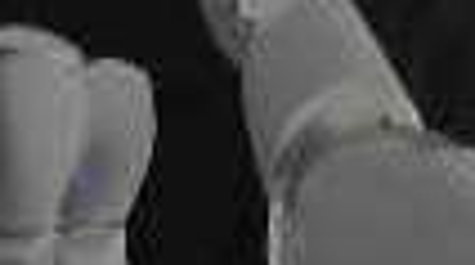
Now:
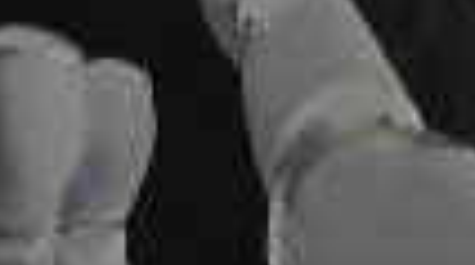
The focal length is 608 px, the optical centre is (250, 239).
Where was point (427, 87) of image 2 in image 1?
[430, 82]
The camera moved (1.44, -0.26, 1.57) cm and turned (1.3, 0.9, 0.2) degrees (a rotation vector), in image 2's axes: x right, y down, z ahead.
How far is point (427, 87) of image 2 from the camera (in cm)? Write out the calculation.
In image 1: (430, 82)
Lens distortion: too large to triangulate
Estimated depth: about 96.5 cm
